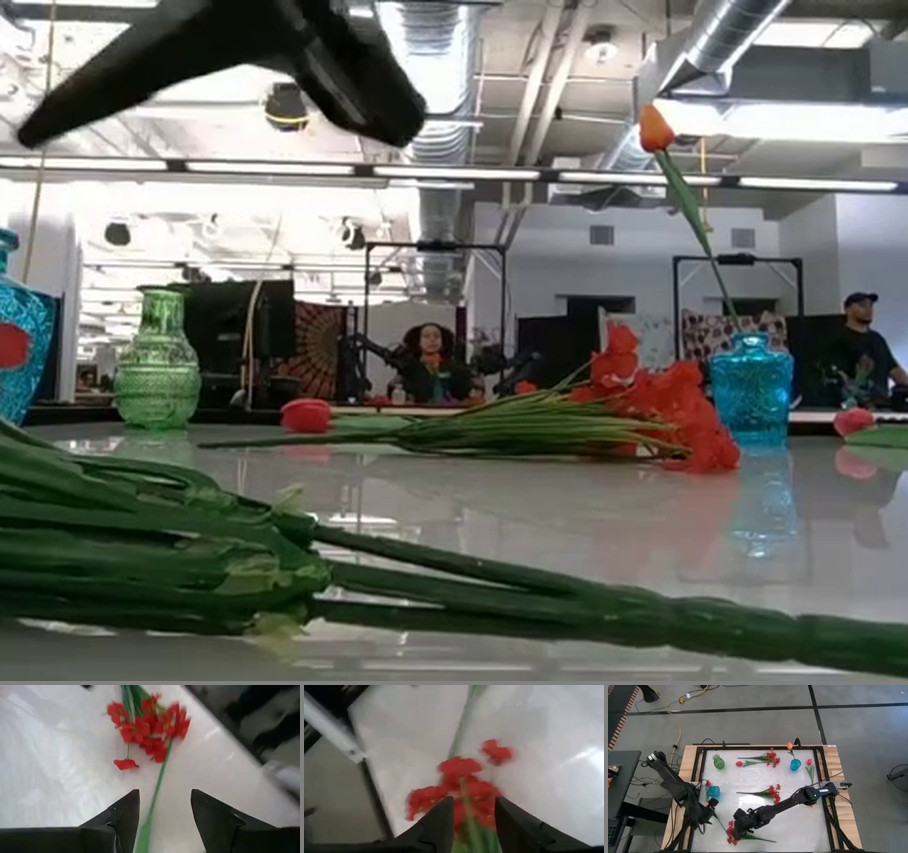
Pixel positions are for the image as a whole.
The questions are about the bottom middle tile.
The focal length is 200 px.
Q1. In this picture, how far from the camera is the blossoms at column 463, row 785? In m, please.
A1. 0.191 meters

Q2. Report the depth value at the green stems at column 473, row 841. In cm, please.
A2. 18.3 centimeters

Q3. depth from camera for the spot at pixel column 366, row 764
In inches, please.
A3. 11.7 inches

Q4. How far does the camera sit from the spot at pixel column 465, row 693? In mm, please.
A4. 242 millimeters

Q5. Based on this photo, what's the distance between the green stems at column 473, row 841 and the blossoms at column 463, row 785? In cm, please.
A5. 5.4 centimeters

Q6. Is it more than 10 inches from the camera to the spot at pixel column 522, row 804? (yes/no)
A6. no

